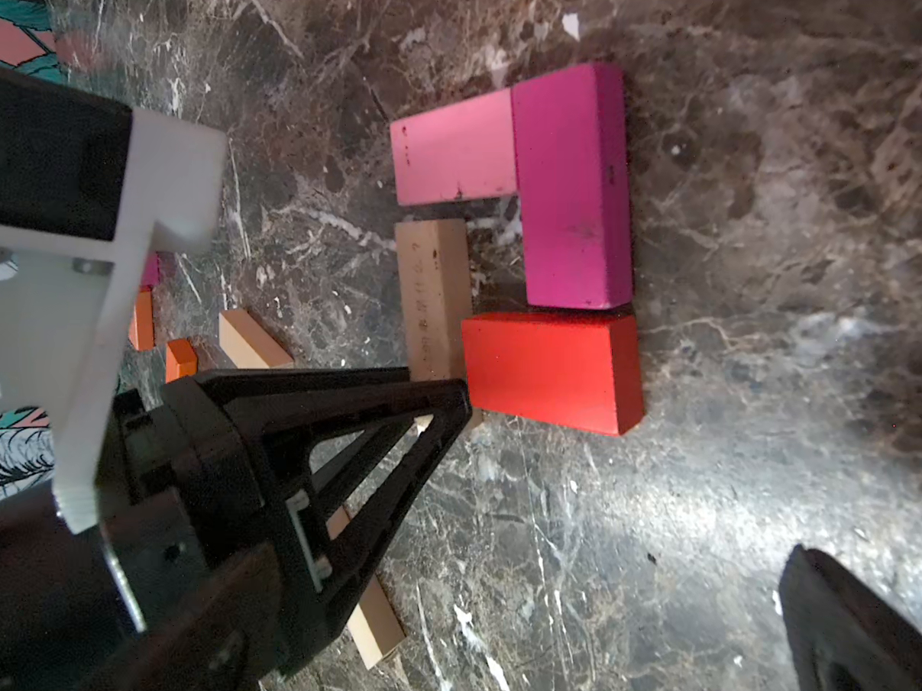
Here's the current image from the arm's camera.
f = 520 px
Width of the red block at (554, 368) please. Give it in cm. Answer: 3 centimetres
What's the magenta block at (568, 104)'s width, in cm? Answer: 3 centimetres
I need to know which of the magenta block at (568, 104) and the plain tan wooden block at (248, 346) is farther from the camera. Answer: the plain tan wooden block
